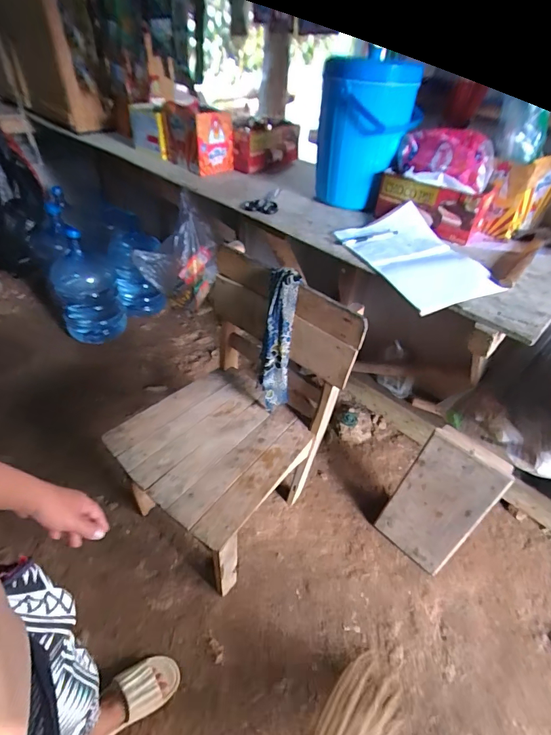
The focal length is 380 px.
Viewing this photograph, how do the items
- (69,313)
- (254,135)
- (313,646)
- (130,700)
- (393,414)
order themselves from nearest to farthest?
1. (130,700)
2. (313,646)
3. (254,135)
4. (393,414)
5. (69,313)

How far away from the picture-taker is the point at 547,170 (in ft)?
2.73

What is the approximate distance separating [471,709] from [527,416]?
29.10 inches

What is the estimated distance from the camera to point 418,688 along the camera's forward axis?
951 mm

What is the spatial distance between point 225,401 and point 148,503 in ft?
1.41

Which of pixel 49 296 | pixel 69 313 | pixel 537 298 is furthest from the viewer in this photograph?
pixel 49 296

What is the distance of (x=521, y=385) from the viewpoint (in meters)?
1.02

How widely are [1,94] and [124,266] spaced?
1.01 meters

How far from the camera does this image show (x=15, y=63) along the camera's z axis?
1607 millimetres

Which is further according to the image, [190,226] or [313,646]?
[190,226]

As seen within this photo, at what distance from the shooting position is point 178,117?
1195 mm

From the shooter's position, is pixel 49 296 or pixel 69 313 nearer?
pixel 69 313

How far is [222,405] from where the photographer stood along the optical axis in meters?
1.03

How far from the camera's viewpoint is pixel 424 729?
2.935 ft

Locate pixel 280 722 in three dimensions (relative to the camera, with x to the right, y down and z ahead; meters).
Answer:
(0.011, 0.826, 0.880)

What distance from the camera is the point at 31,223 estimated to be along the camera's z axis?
5.732 ft

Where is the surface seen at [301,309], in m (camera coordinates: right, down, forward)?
(0.054, -0.120, 0.785)

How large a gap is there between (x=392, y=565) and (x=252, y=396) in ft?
2.23

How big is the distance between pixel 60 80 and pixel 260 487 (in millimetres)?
1639

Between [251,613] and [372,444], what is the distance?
749 mm

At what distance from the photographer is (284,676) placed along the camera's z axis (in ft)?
3.10

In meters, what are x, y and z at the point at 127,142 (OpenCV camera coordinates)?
(-0.546, -0.832, 1.397)
